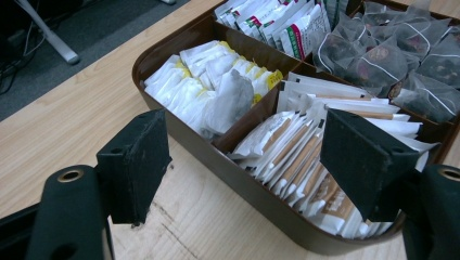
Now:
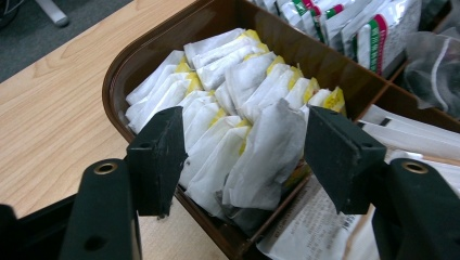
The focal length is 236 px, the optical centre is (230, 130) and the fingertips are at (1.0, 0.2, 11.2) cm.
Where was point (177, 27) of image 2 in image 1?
[174, 40]
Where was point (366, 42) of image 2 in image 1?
[287, 40]
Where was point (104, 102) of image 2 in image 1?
[134, 79]
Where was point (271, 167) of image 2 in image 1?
[231, 109]
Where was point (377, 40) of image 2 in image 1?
[294, 38]
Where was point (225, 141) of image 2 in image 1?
[206, 103]
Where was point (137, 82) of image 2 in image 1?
[151, 73]
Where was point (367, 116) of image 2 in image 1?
[287, 79]
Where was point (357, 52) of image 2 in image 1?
[282, 46]
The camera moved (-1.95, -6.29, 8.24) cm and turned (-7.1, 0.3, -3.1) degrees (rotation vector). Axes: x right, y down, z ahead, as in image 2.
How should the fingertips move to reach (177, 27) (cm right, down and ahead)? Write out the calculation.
Same point in image 1: (174, 40)
Lens distortion: small
Without the rotation = (174, 40) rotated by (7.1, -0.3, 3.1) degrees = (175, 1)
Parallax in y = 1 - 27 = -26 px
Pixels from centre = 1 - 130 = -129 px
Depth = (focal length × move down - pixels from centre × move ahead) / parallax = (236 × (-6.29) - (-129) × 8.24) / (-26) = (-1484.44 - (-1062.96)) / (-26) = -421.48 / (-26) = 16.2 cm
Right of the camera = (x - centre x) × depth / focal length = (177 - 230) × 16.2 / 236 = -3.6 cm
Down from the camera = (y - centre y) × depth / focal length = (27 - 130) × 16.2 / 236 = -7.1 cm
From the fingertips = (right, down, depth) - fingertips = (-3.6, -7.1, 16.2) - (1.0, 0.2, 11.2) = (-4.6, -7.3, 5.0) cm
If I closed now, would that point be between the fingertips? no
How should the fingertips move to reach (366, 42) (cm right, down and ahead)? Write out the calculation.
Same point in image 1: (287, 40)
Lens distortion: small
Without the rotation = (287, 40) rotated by (7.1, -0.3, 3.1) degrees = (295, 8)
Parallax in x = 295 - 366 = -71 px
Pixels from centre = 295 - 230 = 65 px
Depth = (focal length × move right - pixels from centre × move ahead) / parallax = (236 × (-1.95) - 65 × 8.24) / (-71) = (-460.2 - 535.6) / (-71) = -995.8 / (-71) = 14.0 cm
Right of the camera = (x - centre x) × depth / focal length = (366 - 230) × 14.0 / 236 = 8.1 cm
Down from the camera = (y - centre y) × depth / focal length = (42 - 130) × 14.0 / 236 = -5.2 cm
From the fingertips = (right, down, depth) - fingertips = (8.1, -5.2, 14.0) - (1.0, 0.2, 11.2) = (7.1, -5.4, 2.8) cm
If I closed now, would that point be between the fingertips? no
